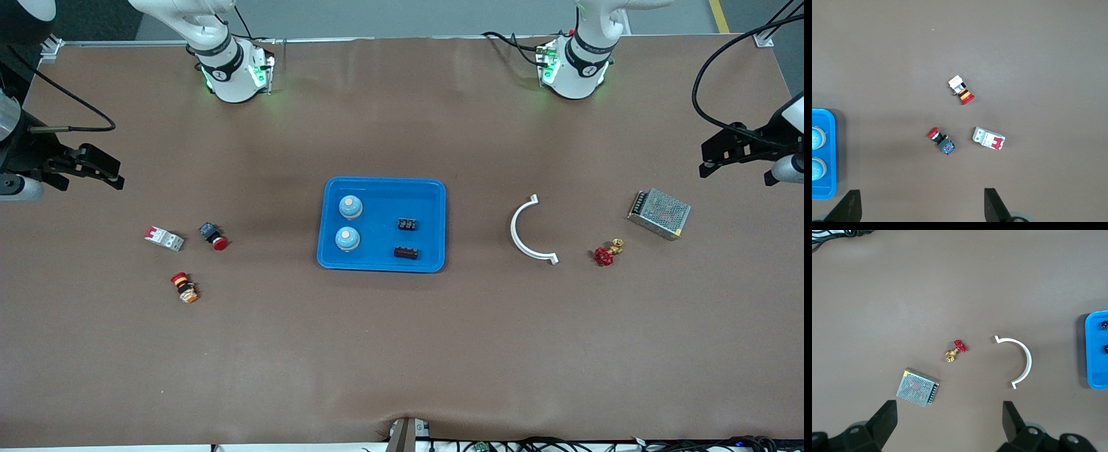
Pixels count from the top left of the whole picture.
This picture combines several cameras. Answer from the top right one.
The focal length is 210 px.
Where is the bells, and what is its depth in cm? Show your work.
Pixel: (812, 138)
Edges: (813, 126), (813, 149)
Size in pixels = 149 - 126 = 23 px
Real size ≈ 6.4 cm
Depth = focal length × real size / size in pixels = 210 × 6.4 / 23 = 58.4 cm
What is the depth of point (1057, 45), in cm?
56.4
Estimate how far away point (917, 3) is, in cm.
55.5
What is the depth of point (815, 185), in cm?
62.2
